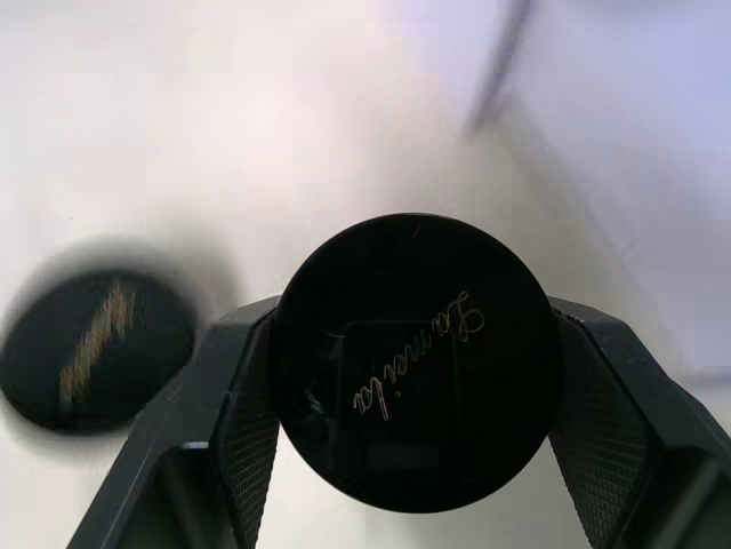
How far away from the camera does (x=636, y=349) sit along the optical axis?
0.067 m

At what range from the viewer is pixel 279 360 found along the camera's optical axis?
0.253 ft

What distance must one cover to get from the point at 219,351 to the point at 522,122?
12.7 cm

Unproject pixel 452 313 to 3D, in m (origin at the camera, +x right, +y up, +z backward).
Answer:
(0.015, -0.007, -0.077)

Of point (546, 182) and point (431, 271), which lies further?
point (546, 182)

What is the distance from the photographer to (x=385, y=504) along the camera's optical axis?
0.241 feet

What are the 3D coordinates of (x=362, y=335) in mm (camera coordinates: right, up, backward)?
(-1, -11, -77)

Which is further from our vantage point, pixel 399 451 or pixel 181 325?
pixel 181 325

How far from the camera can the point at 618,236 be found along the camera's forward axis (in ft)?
0.446

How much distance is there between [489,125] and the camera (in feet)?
0.495

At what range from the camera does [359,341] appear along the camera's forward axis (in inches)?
3.04

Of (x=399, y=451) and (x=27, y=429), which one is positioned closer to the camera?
(x=399, y=451)

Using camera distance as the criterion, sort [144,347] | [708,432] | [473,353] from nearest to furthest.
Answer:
[708,432]
[473,353]
[144,347]

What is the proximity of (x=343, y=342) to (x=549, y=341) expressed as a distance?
35mm

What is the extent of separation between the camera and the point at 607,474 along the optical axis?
63mm

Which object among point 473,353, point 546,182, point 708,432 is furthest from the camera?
point 546,182

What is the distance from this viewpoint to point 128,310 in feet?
0.366

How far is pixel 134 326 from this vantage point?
111 millimetres

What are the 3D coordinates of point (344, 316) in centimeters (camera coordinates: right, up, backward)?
(-0.4, -0.7, -7.8)

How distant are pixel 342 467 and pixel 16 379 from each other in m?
0.085

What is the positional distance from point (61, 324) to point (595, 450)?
0.118 meters

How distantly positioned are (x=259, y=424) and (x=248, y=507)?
0.012 m

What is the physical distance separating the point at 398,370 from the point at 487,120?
107 mm
